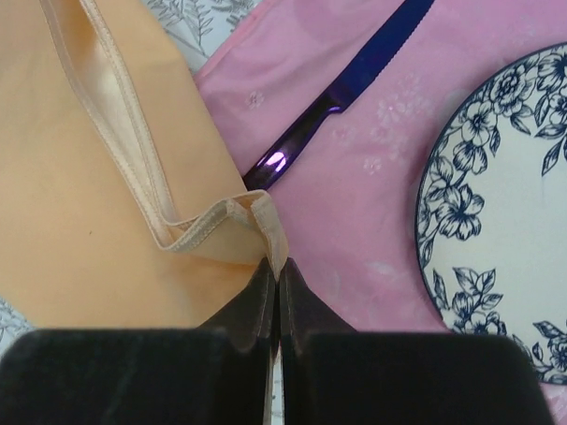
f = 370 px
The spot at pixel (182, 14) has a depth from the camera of 9.3 inches.
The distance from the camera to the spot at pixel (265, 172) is 9.4 inches.
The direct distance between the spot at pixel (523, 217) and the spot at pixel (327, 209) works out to 5.1 inches.
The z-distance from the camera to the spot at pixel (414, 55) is 9.3 inches.
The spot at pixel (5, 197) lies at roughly 9.2 inches from the camera.
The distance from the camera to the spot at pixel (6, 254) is 9.2 inches.
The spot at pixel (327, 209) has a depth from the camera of 9.5 inches.
